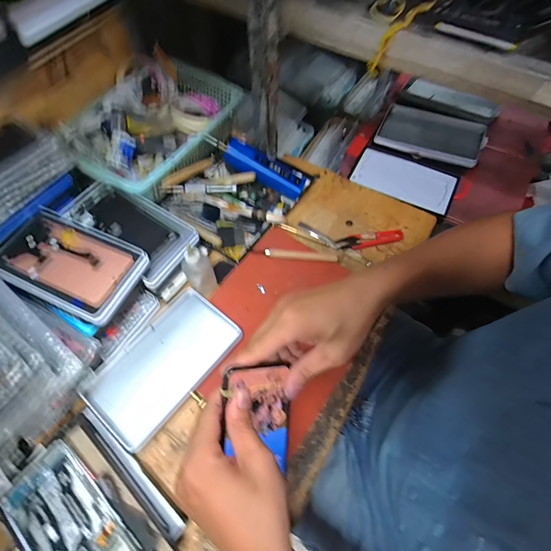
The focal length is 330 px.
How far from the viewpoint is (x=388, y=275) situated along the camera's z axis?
12.36 inches

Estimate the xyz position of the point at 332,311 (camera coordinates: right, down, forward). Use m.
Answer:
(0.050, 0.032, 0.291)

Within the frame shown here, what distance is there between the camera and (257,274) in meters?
0.47

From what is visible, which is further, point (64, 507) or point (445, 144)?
point (445, 144)

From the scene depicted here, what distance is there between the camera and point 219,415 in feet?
0.93

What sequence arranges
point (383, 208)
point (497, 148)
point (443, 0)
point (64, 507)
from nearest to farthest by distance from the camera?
point (64, 507) < point (443, 0) < point (383, 208) < point (497, 148)

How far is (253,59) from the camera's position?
0.44m

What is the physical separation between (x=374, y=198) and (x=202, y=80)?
14.20 inches

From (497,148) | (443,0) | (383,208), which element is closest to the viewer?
(443,0)

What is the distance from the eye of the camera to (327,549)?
0.45m

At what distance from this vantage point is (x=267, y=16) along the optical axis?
390 millimetres

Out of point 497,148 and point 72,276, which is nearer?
point 72,276

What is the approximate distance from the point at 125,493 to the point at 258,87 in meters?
0.53

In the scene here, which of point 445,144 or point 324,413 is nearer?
point 324,413

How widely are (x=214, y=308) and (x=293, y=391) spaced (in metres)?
0.17

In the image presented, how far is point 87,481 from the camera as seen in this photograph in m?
0.34

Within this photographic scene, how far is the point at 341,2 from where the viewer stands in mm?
378

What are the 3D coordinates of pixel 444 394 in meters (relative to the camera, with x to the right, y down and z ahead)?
(0.182, 0.128, 0.355)

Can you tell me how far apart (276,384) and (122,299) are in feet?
0.72

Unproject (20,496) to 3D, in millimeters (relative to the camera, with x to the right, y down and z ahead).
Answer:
(-256, 222, 332)

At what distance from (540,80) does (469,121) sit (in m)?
0.30

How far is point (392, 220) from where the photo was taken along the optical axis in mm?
531

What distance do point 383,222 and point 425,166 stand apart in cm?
16.2
